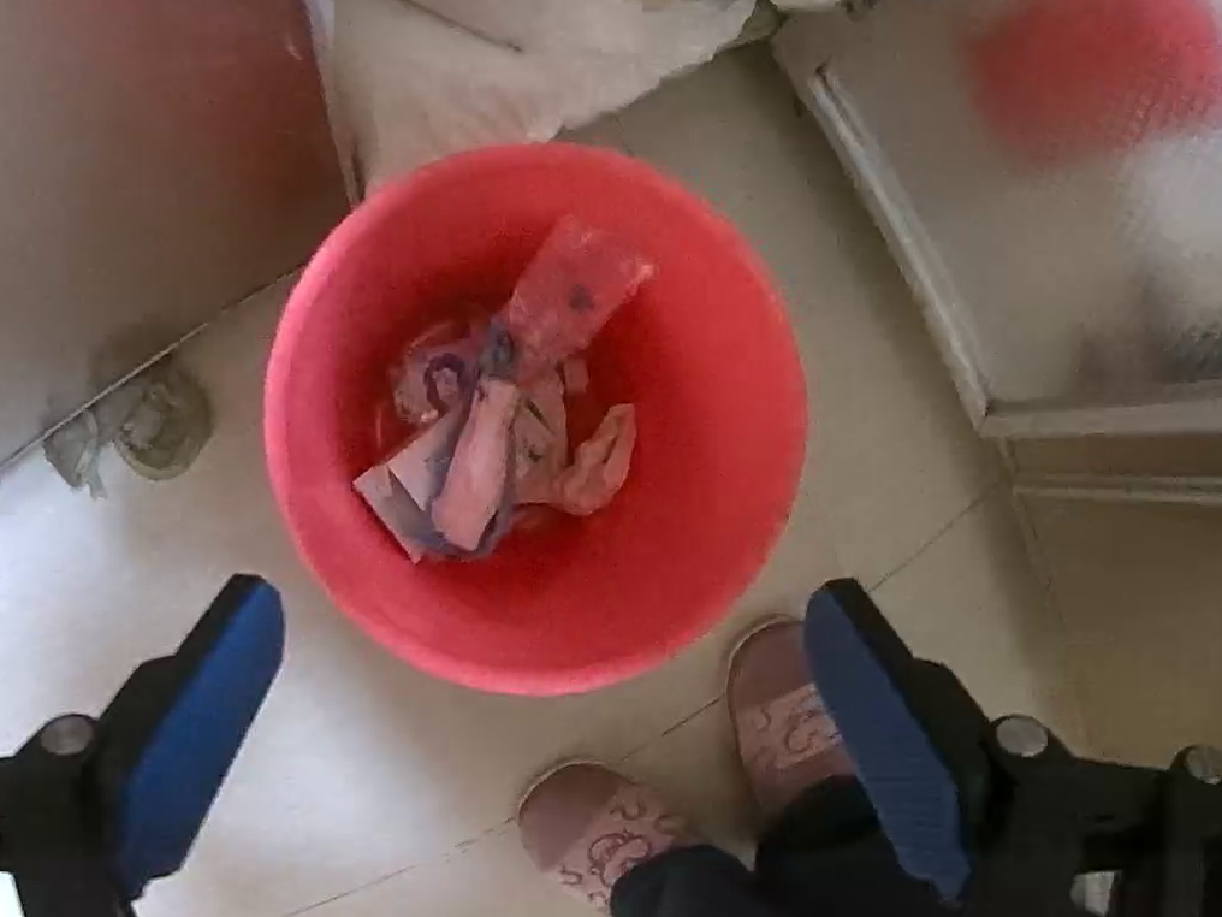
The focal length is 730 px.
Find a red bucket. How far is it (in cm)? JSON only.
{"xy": [576, 601], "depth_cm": 35.9}
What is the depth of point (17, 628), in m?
0.456
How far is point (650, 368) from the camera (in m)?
0.439
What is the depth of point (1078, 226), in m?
0.351
